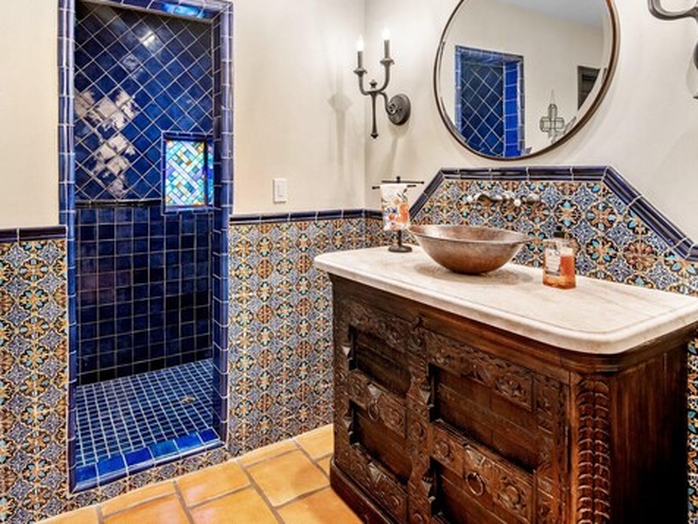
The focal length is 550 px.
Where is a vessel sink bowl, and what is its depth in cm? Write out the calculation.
Position in the image: (469, 247)
Edge pixels: (415, 239), (531, 239)
Size in the image = 531 - 415 = 116 px
Real size ≈ 34.6 cm
Depth = focal length * real size / size in the image = 550 * 34.6 / 116 = 164.1 cm
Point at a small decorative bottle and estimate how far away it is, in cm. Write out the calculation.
Position in the image: (559, 262)
Edge pixels: (557, 231), (559, 288)
Size in the image = sqrt((559 - 557)^2 + (288 - 231)^2) = 57 px
Real size ≈ 16.1 cm
Depth = focal length * real size / size in the image = 550 * 16.1 / 57 = 155.4 cm
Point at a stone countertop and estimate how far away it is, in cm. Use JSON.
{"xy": [525, 300], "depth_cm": 140.8}
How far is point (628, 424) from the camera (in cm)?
127.4
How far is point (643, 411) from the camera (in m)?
1.314
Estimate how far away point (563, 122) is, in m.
1.771
